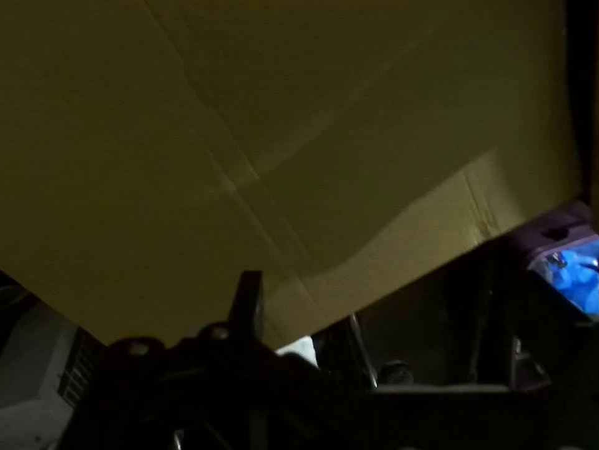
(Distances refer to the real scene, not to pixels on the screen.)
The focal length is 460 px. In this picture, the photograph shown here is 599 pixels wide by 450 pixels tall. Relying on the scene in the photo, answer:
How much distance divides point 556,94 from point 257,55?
291 millimetres

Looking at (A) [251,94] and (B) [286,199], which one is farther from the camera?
(B) [286,199]

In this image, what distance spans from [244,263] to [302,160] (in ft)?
0.441

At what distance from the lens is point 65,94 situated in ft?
1.226

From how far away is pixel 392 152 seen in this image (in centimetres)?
44.1

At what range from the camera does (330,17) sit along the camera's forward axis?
0.368 m

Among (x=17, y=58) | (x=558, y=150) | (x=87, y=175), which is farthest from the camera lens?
(x=558, y=150)

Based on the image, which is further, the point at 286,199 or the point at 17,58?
the point at 286,199

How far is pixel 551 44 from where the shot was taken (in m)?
0.414

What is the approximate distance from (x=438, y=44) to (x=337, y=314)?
0.316 m

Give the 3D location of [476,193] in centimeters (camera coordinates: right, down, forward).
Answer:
(18.8, -3.3, 48.5)

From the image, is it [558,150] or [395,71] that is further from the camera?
[558,150]

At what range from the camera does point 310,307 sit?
1.773ft

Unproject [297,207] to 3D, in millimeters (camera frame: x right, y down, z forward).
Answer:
(-2, -18, 461)

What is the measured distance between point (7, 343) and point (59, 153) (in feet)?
2.299

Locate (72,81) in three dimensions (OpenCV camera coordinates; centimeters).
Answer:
(-18.2, -11.5, 36.9)

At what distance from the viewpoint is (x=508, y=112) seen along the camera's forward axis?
44.2 cm

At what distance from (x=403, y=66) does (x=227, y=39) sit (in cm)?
15.1

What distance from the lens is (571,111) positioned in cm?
45.4

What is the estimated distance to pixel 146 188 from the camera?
0.430m

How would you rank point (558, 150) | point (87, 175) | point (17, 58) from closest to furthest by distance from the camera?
point (17, 58) < point (87, 175) < point (558, 150)

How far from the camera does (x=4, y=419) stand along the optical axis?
785mm

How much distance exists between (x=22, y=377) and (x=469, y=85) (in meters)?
0.863
